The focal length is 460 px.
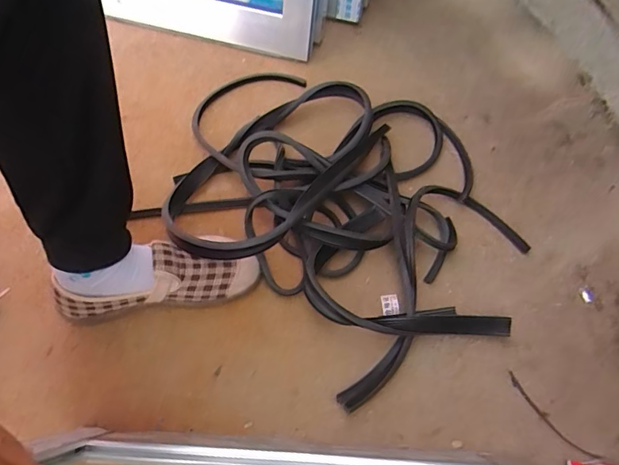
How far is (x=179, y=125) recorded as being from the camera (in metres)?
0.745

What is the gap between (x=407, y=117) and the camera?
0.756 metres

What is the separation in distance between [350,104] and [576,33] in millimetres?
513

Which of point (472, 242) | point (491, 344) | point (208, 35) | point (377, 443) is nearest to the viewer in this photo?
point (377, 443)

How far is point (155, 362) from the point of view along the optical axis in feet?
1.904

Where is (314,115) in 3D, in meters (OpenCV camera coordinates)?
(0.008, -0.191, 0.761)

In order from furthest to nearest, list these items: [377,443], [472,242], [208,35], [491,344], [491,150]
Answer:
[208,35]
[491,150]
[472,242]
[491,344]
[377,443]

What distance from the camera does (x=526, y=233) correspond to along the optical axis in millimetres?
670

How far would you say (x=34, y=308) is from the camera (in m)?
0.612

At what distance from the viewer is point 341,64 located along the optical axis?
0.794m

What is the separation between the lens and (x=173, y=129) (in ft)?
2.446

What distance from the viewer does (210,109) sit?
76.4 cm

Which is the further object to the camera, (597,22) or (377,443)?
(597,22)

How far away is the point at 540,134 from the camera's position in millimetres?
769

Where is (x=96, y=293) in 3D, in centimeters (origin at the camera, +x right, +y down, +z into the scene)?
(-24.7, 7.1, 53.7)

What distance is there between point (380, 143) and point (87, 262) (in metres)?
0.451

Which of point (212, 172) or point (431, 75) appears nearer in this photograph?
point (212, 172)

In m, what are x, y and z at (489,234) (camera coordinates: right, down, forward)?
(0.258, 0.003, 0.663)

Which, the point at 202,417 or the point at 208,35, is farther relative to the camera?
the point at 208,35

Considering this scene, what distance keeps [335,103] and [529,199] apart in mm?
336

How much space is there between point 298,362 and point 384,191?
0.857ft

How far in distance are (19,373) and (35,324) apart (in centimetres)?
6.2

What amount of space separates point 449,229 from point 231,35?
52.0 centimetres
